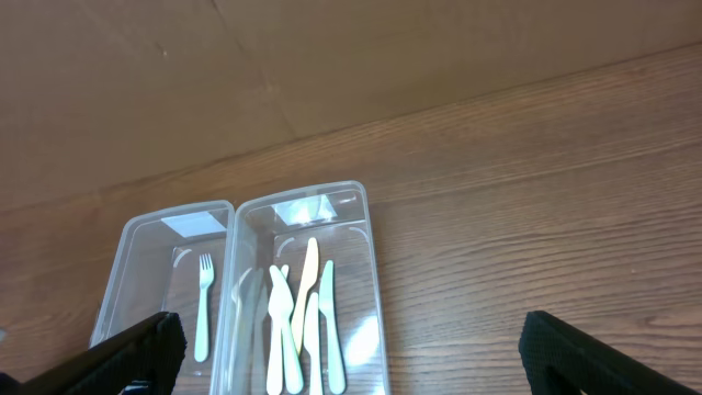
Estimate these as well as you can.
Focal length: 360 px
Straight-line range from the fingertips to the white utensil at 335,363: 0.399 m.
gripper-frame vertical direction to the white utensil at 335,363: Down.
